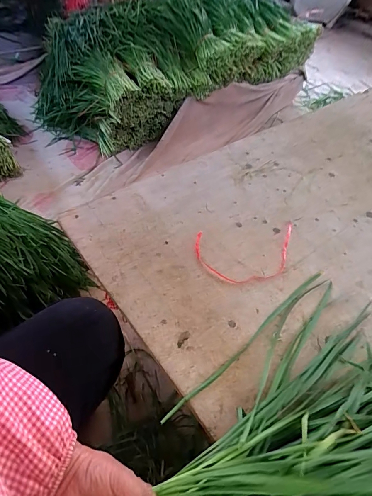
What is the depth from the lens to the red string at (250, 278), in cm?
51.7
